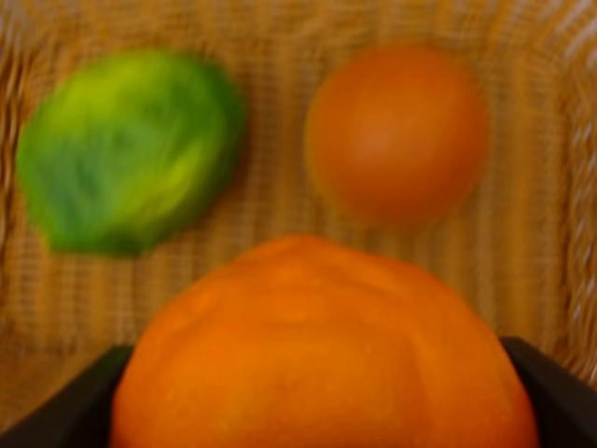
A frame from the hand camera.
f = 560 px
> What width must the gripper clear to close on the red-yellow peach-like fruit seen at x=396, y=131 (mm)? Just the number.
63
> How long would a straight line from the red-yellow peach-like fruit seen at x=396, y=131 to the green fruit seen at x=126, y=150 be (mm)? Just the number.
84
> Quick check: width of the green fruit seen at x=126, y=150 (mm)? Just the number.
82
> depth of the red-yellow peach-like fruit seen at x=396, y=131
Use mm. Just the number.
177
